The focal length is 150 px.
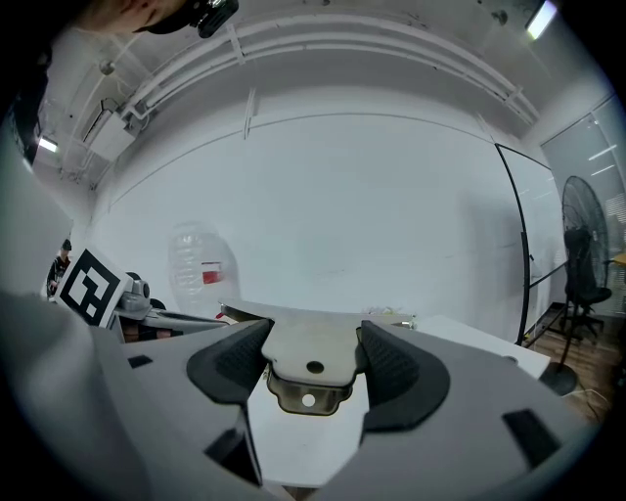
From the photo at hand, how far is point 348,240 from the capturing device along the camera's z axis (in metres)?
0.773

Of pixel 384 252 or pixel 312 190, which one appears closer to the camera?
pixel 384 252

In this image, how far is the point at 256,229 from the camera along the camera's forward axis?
811 mm

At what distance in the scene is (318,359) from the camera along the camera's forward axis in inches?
2.75

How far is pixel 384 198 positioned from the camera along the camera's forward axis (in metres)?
0.787

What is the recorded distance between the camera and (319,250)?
2.549ft

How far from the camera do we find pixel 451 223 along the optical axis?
2.442 feet

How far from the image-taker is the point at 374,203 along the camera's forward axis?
78.8 centimetres

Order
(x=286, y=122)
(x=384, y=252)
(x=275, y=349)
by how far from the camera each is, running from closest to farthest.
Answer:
(x=275, y=349), (x=384, y=252), (x=286, y=122)

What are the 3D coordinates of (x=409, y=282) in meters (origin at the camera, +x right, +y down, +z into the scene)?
(0.521, 0.182, 0.726)

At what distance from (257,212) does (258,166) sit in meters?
0.327

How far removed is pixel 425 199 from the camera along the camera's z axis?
0.771m

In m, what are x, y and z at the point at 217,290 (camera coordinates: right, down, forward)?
(-0.491, 0.206, 0.655)

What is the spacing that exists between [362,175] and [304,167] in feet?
1.156

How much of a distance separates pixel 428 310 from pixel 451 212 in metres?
0.643

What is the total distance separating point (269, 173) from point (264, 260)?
0.540 metres

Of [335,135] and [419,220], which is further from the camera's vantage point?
[335,135]

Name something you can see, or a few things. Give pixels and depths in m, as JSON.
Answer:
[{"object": "metal plate", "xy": [310, 360], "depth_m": 0.069}]
